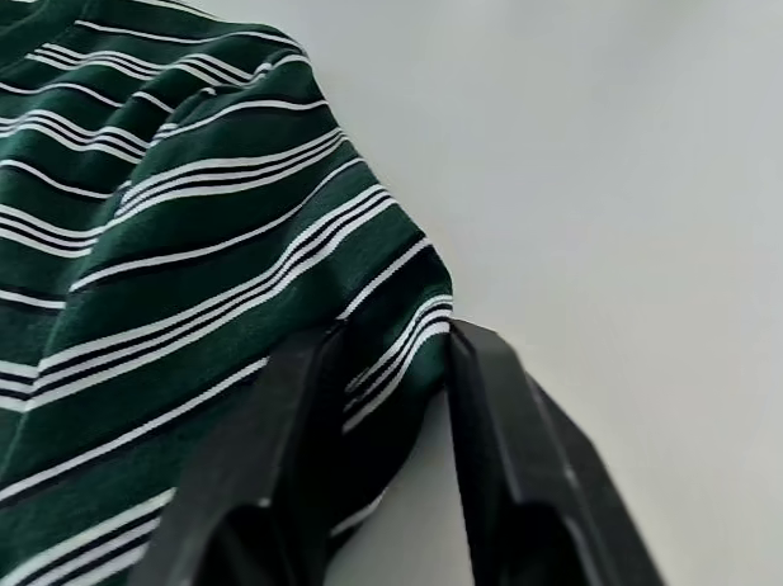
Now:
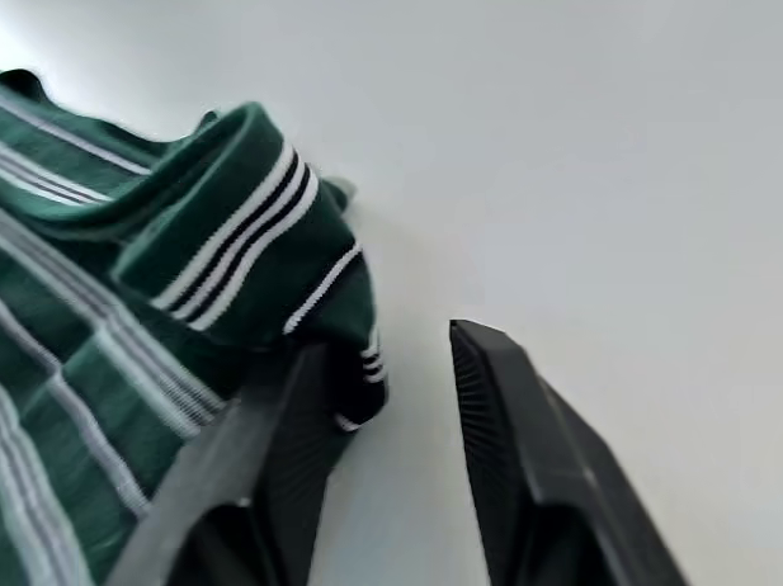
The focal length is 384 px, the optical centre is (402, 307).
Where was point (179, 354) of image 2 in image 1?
moved
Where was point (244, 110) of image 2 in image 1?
moved
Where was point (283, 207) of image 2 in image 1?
moved
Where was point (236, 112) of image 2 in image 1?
moved
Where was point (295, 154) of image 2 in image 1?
moved
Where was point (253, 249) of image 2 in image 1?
moved
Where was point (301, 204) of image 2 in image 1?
moved
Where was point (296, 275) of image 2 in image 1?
moved
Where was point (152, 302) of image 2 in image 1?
moved
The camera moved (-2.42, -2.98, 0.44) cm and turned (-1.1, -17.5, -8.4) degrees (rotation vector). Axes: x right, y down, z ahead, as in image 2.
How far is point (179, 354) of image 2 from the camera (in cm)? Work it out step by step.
In image 1: it moved, so can't triangulate
Depth: about 8.8 cm
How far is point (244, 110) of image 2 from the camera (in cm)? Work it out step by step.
In image 1: it moved, so can't triangulate
Depth: about 7.4 cm
